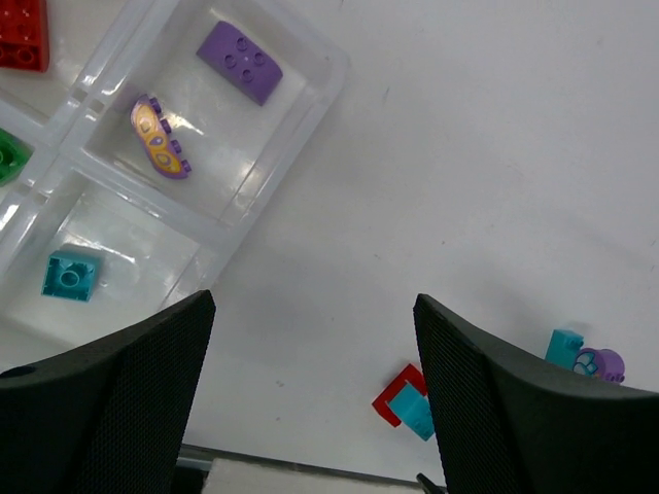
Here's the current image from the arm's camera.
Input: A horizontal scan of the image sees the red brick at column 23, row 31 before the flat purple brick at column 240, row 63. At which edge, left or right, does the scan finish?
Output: right
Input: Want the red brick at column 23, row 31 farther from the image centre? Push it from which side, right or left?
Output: right
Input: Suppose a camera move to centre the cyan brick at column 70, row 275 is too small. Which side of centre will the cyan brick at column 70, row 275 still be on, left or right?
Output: left
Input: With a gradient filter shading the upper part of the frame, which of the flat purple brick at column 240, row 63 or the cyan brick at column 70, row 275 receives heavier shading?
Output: the flat purple brick
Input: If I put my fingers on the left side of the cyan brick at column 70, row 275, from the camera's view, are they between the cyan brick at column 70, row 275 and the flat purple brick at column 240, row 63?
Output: no
